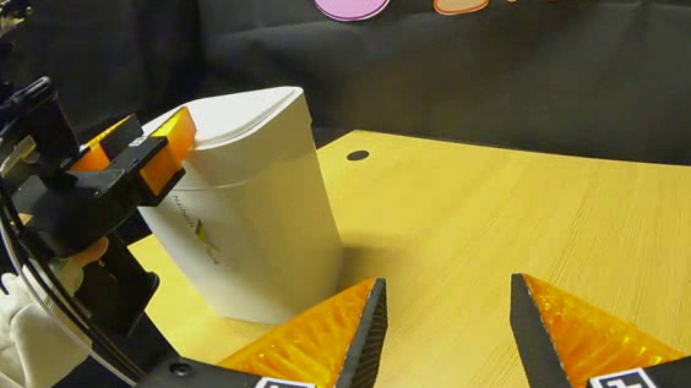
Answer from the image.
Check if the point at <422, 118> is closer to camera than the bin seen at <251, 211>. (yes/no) no
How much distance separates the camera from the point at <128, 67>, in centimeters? 99.2 centimeters
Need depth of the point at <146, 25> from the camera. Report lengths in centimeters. 95.2 centimeters
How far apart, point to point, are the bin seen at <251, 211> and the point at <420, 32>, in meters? 0.624 meters
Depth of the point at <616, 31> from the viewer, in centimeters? 53.1 centimeters
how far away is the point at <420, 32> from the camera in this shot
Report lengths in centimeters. 76.5 centimeters
